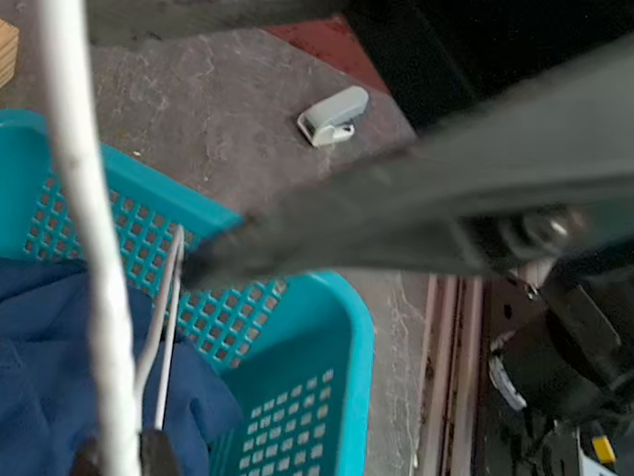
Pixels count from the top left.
> Tell me which of the spot at 135,188 and the spot at 541,189 is more distant from the lens.
The spot at 135,188
> Tell me which of the spot at 584,216 and the spot at 278,445 is more distant from the lens.
The spot at 278,445
> Tell me which of the spot at 350,99 and the spot at 572,341 is more distant from the lens.
The spot at 350,99
> how far away is the spot at 501,255 from the camera in this shot
Report lengths in centimeters.
About 12.9 centimeters
